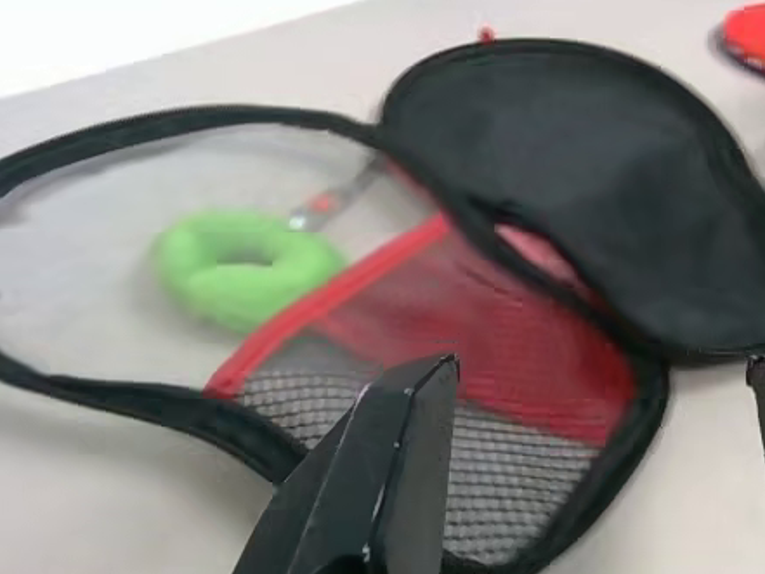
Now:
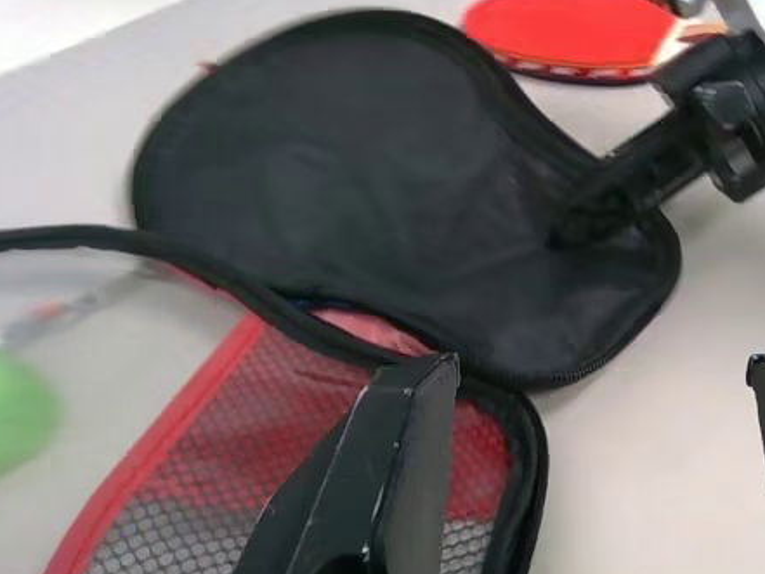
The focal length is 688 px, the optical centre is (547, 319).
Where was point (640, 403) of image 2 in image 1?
out of view
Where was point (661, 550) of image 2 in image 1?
out of view
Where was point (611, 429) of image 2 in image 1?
out of view
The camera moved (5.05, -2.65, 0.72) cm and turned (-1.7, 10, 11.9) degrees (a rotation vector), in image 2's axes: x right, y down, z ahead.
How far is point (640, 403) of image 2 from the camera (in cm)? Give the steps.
Match in image 1: out of view, so can't triangulate
Depth by eye ≈ 24.1 cm
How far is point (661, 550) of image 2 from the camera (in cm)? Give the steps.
Match in image 1: out of view, so can't triangulate
Depth by eye ≈ 19.9 cm
